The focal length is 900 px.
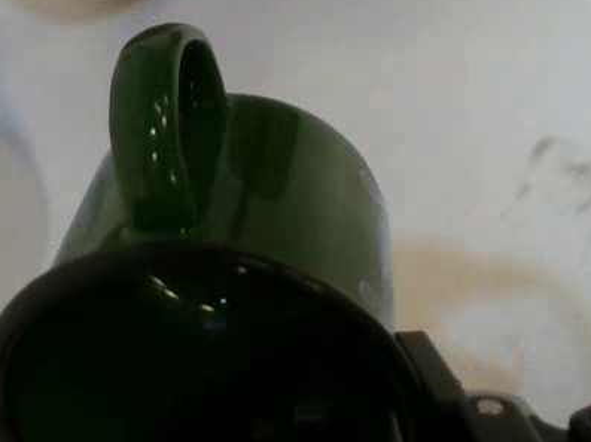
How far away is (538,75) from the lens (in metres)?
0.363

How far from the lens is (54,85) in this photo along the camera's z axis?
40.0cm

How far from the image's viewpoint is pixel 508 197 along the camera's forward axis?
366 mm

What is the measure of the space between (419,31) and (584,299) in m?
0.124

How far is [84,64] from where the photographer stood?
0.397m

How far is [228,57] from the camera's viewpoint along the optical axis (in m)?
0.385

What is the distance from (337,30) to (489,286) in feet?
0.398

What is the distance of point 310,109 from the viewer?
37.7 centimetres

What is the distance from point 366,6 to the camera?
37.4 centimetres

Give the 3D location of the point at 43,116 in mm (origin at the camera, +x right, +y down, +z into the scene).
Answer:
(-114, -47, 401)

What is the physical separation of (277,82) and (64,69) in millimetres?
98

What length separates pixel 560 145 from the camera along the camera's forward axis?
362mm

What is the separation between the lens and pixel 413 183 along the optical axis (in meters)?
0.372

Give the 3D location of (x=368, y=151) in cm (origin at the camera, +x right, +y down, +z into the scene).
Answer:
(3.0, -2.9, 37.5)

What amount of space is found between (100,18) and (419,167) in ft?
0.505

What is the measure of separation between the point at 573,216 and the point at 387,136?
78 millimetres

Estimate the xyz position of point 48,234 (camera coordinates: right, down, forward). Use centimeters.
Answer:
(-11.1, 0.6, 39.9)

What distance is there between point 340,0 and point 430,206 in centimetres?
9.3
